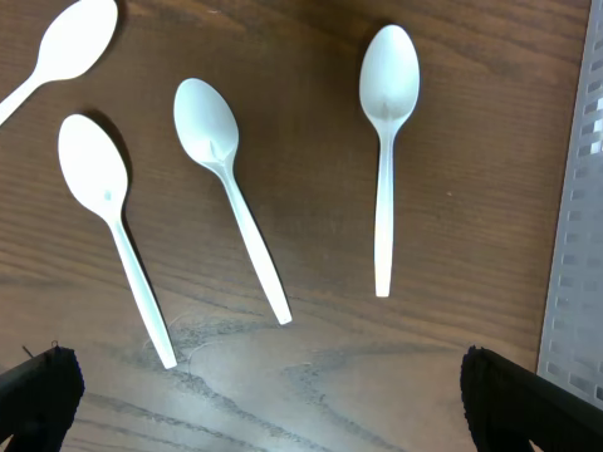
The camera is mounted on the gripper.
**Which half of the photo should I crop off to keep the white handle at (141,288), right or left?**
Right

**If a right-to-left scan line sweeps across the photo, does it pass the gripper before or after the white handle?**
Before

